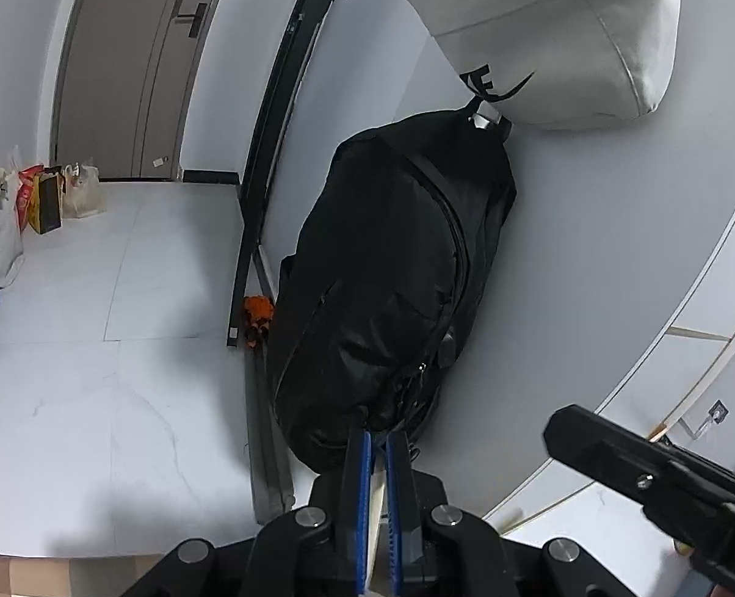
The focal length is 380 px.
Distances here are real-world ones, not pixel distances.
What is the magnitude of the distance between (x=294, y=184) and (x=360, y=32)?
491mm

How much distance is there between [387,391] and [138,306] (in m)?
0.981

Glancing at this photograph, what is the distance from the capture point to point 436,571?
0.057 metres

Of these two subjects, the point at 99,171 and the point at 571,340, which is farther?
the point at 99,171

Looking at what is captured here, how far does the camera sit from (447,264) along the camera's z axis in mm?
300

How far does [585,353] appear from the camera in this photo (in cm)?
28.9

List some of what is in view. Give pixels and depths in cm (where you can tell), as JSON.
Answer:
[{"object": "black bag", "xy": [394, 276], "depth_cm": 31.6}, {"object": "thin pale stick", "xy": [376, 521]}]

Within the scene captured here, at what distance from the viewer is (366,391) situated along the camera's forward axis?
0.372 meters

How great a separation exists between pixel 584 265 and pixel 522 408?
0.510 ft

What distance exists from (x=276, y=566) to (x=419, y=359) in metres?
0.298

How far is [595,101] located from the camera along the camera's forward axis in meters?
0.224

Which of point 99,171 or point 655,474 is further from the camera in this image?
point 99,171

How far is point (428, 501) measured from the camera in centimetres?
7.8

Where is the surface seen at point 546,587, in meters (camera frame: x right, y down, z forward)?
(0.035, 0.054, 0.050)

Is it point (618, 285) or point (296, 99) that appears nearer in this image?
point (618, 285)

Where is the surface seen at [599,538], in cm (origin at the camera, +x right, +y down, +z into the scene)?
(73.5, 72.1, 82.9)

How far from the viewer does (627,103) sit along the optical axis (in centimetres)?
20.9

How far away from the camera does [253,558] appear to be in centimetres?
5.6
